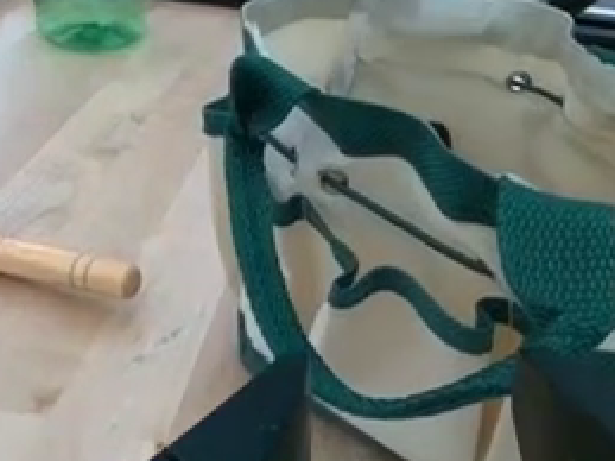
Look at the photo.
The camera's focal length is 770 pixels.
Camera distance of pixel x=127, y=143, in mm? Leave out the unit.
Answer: 490
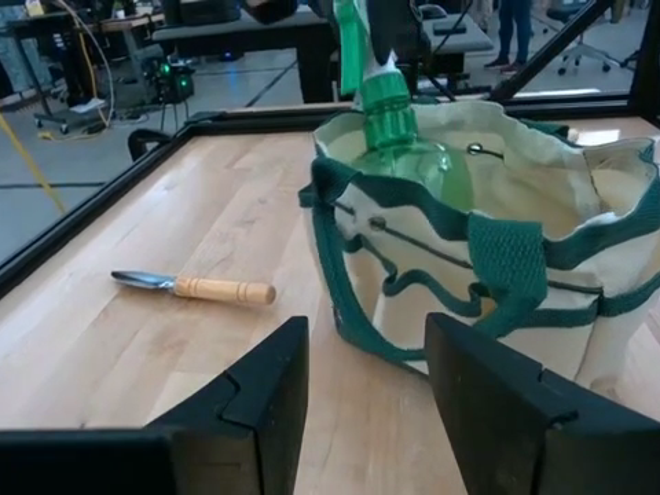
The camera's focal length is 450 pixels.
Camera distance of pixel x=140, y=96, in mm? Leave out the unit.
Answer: 4165
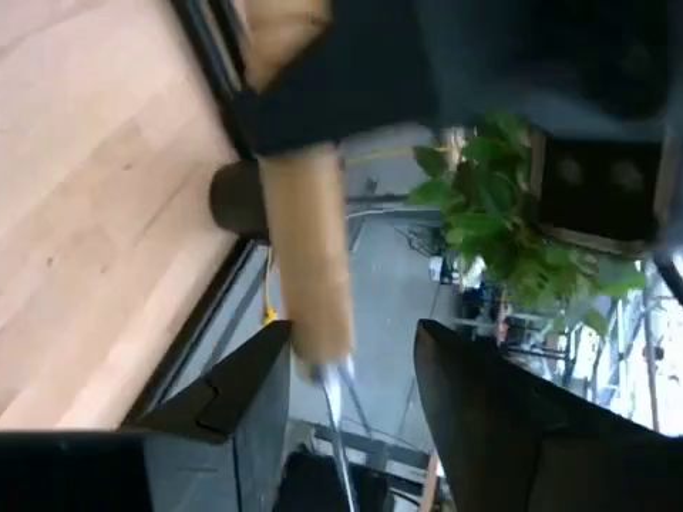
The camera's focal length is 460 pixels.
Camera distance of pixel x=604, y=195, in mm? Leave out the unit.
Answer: 138
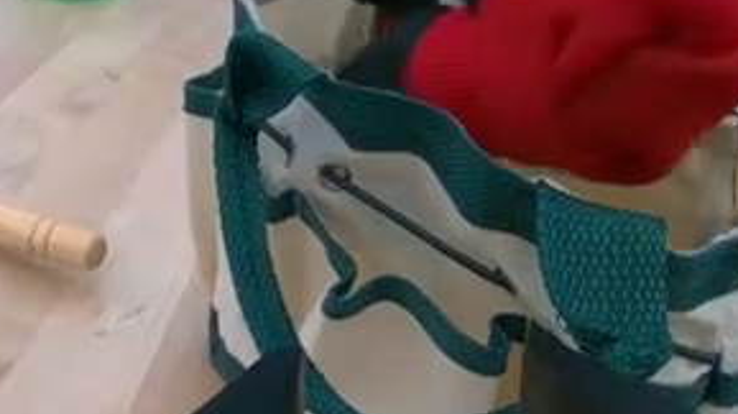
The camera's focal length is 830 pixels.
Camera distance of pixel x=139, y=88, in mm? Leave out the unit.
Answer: 499
